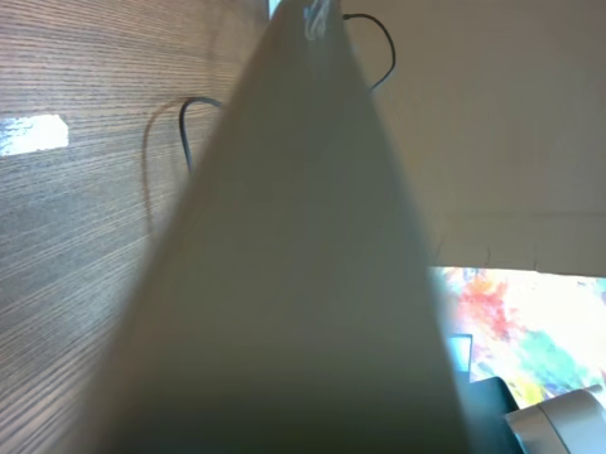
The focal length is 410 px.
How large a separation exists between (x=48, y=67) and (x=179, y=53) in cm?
13.1

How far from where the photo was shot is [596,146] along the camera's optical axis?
77.4 cm

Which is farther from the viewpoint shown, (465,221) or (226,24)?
(465,221)

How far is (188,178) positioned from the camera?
351 mm

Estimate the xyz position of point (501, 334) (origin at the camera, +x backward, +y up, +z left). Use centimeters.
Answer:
(-225.3, -59.9, -110.2)

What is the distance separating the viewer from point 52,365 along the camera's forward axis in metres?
0.235

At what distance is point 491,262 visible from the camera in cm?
91.4

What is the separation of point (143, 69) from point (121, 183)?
0.086m

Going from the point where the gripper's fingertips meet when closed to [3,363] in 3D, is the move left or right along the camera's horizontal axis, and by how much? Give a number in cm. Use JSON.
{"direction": "left", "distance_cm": 15.2}

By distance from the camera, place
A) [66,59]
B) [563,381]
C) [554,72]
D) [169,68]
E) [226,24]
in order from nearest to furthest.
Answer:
1. [66,59]
2. [169,68]
3. [226,24]
4. [554,72]
5. [563,381]

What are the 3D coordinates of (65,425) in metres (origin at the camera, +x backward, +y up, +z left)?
(-0.246, -0.121, 0.145)

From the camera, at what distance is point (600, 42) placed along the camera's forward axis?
2.338 feet

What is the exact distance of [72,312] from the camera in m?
0.247

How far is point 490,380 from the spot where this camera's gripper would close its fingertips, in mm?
116

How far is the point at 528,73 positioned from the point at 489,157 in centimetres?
16.5

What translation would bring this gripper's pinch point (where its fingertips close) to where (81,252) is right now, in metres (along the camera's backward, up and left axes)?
(-0.155, 0.018, 0.135)

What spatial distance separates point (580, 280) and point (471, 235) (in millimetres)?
1767

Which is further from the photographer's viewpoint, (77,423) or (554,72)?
(554,72)

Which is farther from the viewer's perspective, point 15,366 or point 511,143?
point 511,143

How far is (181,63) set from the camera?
33.8 cm

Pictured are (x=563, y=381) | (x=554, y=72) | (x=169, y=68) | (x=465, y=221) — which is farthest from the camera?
(x=563, y=381)

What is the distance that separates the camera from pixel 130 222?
29.2 centimetres

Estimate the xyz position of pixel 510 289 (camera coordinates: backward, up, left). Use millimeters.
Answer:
(-2285, -351, -1166)

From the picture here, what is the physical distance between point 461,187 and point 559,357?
1.822 metres

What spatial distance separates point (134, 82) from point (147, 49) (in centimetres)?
2.9

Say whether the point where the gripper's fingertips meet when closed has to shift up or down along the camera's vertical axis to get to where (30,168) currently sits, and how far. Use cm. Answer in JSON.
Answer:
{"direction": "up", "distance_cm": 6.5}

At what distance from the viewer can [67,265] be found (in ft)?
0.794
